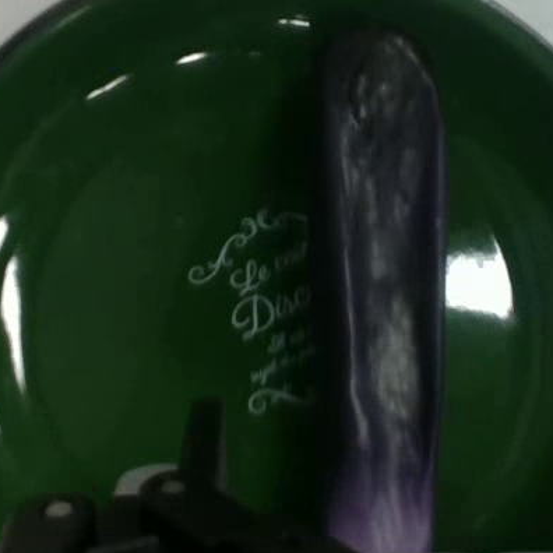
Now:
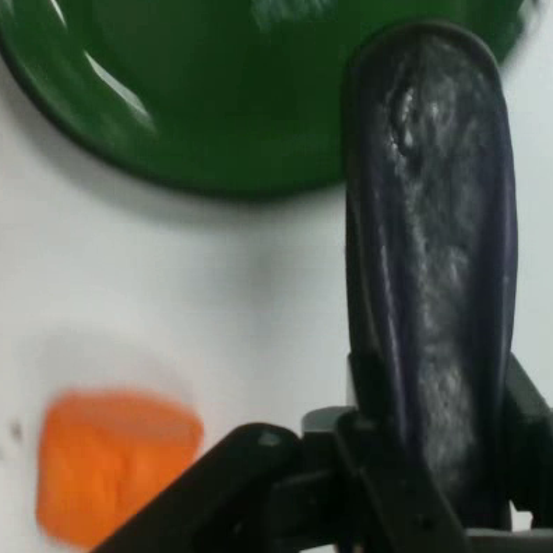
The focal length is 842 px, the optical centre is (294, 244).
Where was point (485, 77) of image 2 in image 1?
moved
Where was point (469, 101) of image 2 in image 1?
moved
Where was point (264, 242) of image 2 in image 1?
out of view
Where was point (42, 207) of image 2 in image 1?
out of view
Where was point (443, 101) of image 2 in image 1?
moved
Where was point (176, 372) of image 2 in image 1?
out of view
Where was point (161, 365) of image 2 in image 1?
out of view
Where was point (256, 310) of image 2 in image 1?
out of view
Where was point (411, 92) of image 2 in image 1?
moved
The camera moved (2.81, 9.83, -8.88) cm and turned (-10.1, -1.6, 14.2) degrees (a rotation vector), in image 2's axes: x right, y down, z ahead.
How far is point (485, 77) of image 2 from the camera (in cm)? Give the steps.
Match in image 1: it moved, so can't triangulate
Depth by eye ~ 16.9 cm
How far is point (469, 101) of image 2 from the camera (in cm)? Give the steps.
Match in image 1: it moved, so can't triangulate
Depth by eye ~ 16.6 cm
